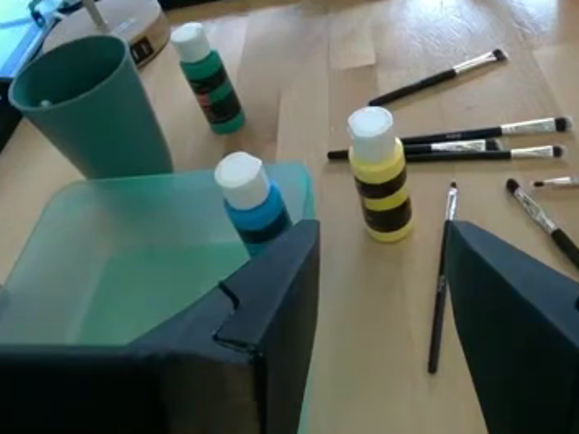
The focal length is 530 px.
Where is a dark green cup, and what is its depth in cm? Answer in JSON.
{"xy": [77, 115], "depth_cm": 35.1}
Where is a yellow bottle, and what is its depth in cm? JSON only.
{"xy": [378, 151], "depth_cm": 31.0}
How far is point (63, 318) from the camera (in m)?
0.372
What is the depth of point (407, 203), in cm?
35.2
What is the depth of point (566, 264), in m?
0.330
